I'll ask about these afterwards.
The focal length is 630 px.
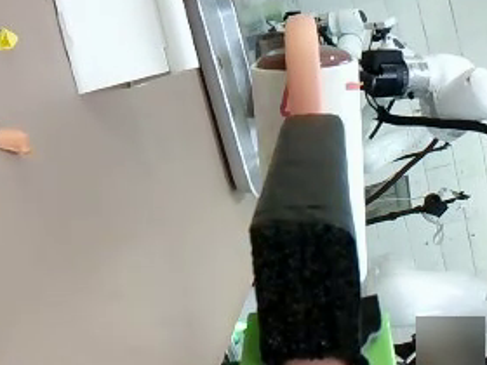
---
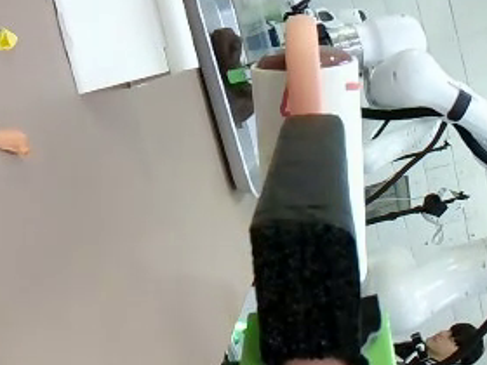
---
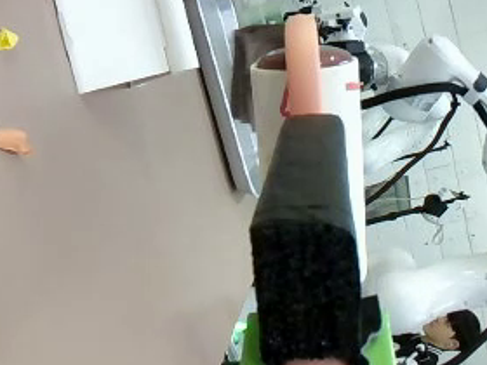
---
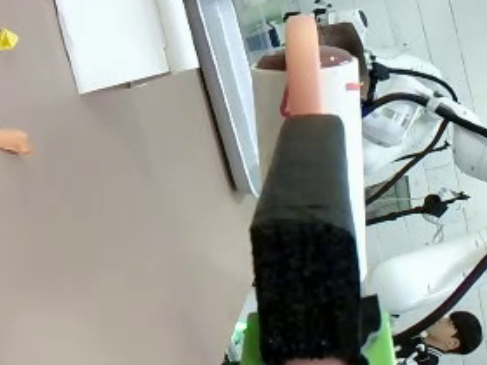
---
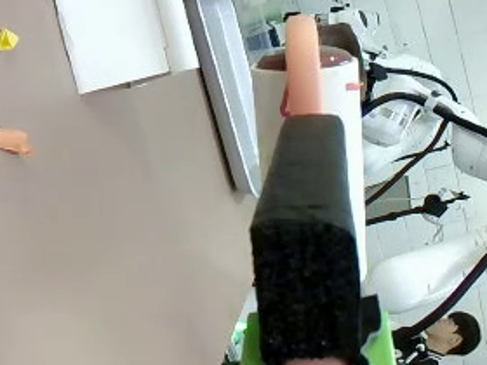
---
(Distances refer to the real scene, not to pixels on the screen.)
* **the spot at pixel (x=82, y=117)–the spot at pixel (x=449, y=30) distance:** 148 in
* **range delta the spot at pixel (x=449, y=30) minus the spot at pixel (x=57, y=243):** 135 in
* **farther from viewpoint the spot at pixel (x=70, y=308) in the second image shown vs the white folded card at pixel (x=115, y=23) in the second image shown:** the white folded card at pixel (x=115, y=23) in the second image shown
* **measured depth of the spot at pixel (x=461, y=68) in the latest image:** 152 in
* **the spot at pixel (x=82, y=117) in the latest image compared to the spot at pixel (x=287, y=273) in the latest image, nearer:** the spot at pixel (x=287, y=273) in the latest image
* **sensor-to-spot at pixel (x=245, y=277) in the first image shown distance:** 36 in
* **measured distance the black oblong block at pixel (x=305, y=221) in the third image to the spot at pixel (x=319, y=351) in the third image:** 1 in
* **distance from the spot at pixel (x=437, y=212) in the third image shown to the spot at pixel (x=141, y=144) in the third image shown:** 93 in
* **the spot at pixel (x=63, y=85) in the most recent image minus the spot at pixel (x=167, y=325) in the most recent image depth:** -4 in
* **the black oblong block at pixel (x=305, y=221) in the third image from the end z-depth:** 4 in
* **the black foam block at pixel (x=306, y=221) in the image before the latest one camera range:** 4 in
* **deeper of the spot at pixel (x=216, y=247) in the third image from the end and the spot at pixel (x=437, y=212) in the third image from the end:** the spot at pixel (x=437, y=212) in the third image from the end
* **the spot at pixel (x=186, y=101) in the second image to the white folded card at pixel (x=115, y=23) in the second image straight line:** 12 in
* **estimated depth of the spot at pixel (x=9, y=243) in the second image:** 14 in
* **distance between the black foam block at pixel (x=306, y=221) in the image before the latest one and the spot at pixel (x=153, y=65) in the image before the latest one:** 18 in
